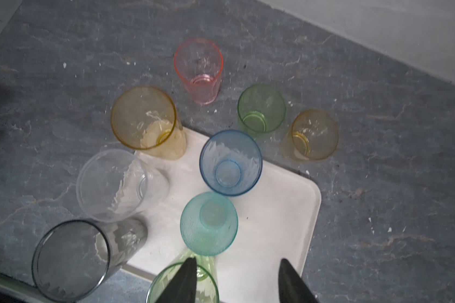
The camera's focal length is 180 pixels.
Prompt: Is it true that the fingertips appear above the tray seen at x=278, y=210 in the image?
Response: no

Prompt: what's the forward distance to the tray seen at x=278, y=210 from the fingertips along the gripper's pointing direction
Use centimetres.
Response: 23.2

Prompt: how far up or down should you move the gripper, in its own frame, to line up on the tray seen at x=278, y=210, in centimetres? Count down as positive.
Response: 16.1

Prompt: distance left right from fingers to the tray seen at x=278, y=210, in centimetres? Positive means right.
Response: 7.8

